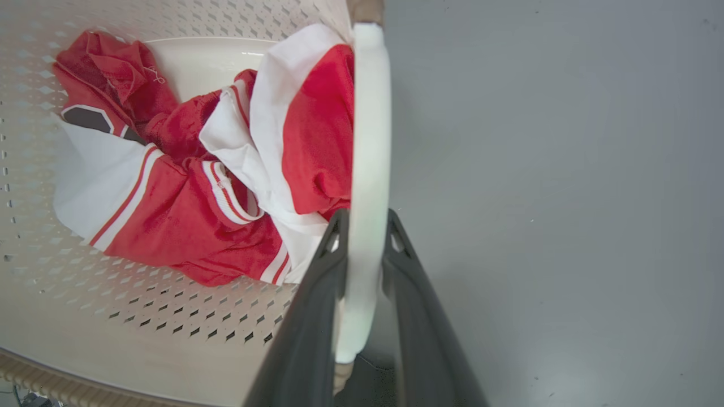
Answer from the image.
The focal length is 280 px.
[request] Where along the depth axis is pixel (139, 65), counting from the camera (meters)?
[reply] 0.24 m from the camera.
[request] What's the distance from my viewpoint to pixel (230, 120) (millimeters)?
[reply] 186 mm or so.
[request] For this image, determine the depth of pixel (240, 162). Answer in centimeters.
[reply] 19 cm.
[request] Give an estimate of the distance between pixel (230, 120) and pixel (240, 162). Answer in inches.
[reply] Estimated: 1 in.
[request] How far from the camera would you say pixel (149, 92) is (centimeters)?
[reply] It's 24 cm away.
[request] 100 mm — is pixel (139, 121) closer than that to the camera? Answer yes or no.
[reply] no
